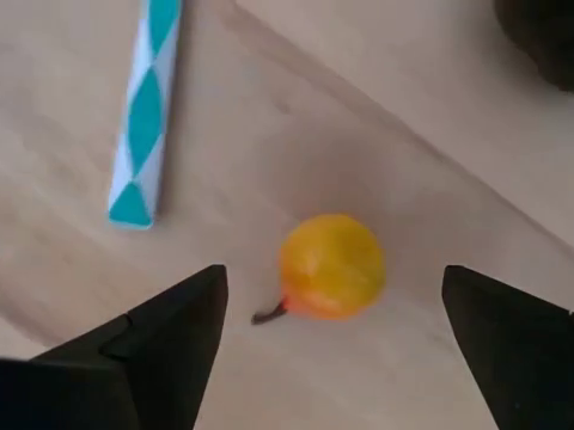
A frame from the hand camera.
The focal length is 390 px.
The small orange fruit @ x=331, y=265 lies at roughly 10.3 cm from the camera.
The spot at pixel x=316, y=75 lies at roughly 12.2 cm from the camera.
The spot at pixel x=414, y=280 lies at roughly 12.7 cm from the camera.
The spot at pixel x=477, y=55 lies at roughly 11.6 cm from the camera.
The spot at pixel x=115, y=66 lies at roughly 12.8 cm from the camera.
